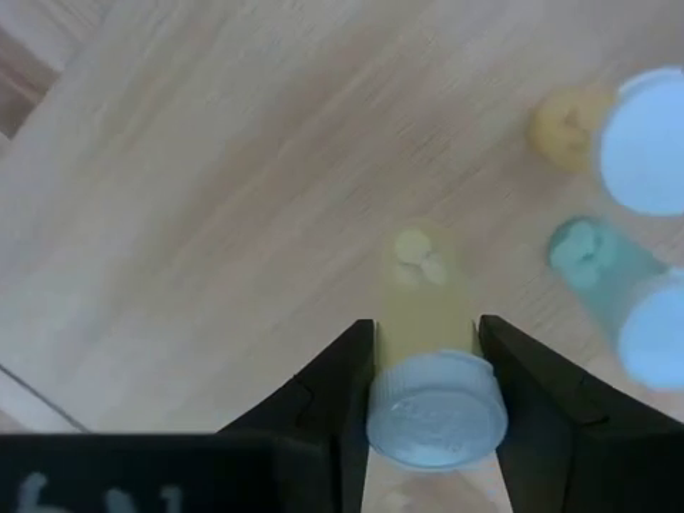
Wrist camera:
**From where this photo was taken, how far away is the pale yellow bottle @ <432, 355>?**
3.3 inches or so.

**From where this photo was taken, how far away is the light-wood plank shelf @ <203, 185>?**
6.1 inches or so.

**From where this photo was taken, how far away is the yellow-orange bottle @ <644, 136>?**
3.2 inches or so.

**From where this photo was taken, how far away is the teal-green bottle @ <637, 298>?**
3.8 inches or so.

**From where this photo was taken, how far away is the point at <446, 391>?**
3.1 inches or so.

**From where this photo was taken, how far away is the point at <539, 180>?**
5.6 inches or so.

